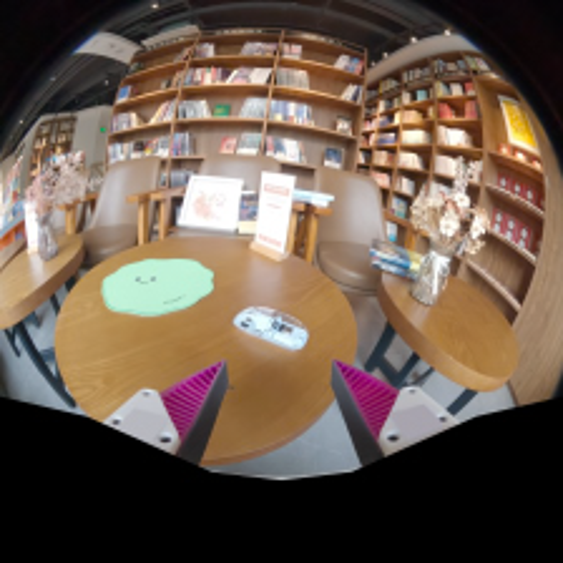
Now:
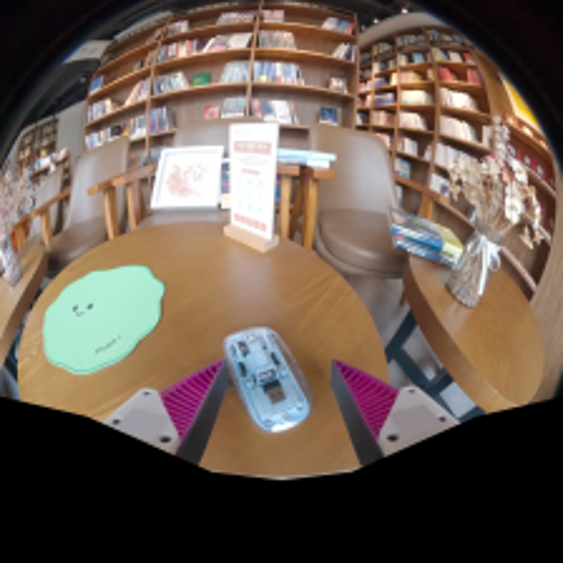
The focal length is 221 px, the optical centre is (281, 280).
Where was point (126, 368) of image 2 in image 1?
[190, 311]
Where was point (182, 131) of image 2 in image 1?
[208, 161]
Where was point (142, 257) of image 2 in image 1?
[190, 255]
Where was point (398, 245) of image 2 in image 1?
[374, 264]
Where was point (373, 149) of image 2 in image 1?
[367, 190]
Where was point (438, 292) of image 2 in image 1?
[403, 297]
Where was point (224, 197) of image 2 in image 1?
[245, 223]
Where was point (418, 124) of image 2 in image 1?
[415, 164]
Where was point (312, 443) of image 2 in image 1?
[309, 352]
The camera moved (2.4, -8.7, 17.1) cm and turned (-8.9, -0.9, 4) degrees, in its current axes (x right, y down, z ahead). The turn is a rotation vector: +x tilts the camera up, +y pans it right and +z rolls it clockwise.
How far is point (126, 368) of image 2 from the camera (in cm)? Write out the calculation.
Match in image 1: (190, 311)
Lens distortion: too large to triangulate
Estimated depth ~ 17.9 cm
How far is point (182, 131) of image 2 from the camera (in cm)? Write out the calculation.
Match in image 1: (208, 161)
Lens distortion: too large to triangulate
Estimated depth ~ 77.6 cm
